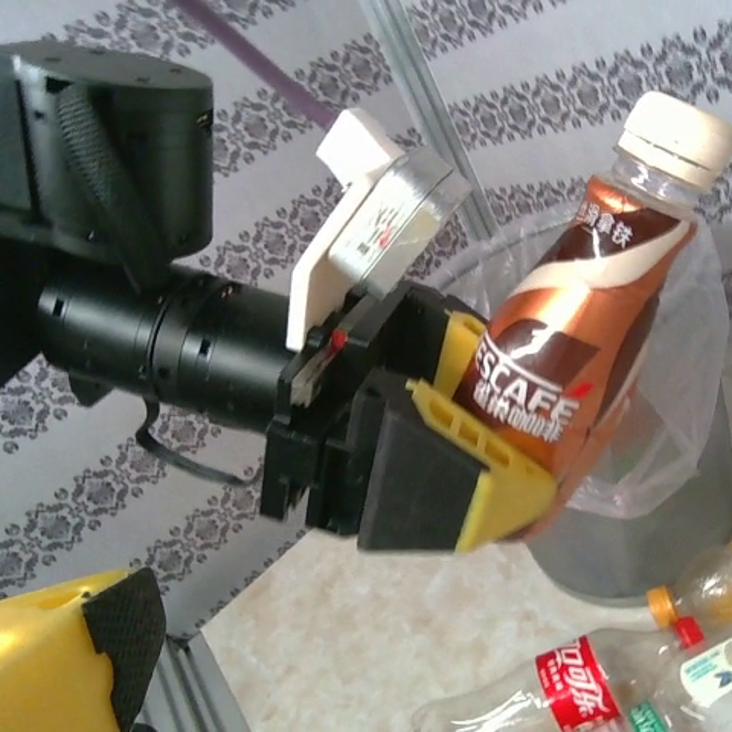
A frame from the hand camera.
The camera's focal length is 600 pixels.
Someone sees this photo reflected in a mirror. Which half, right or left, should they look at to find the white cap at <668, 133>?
left
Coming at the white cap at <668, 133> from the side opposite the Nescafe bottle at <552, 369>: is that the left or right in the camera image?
right
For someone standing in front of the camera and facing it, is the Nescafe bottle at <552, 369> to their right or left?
left
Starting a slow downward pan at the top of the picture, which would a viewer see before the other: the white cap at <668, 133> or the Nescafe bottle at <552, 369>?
the white cap
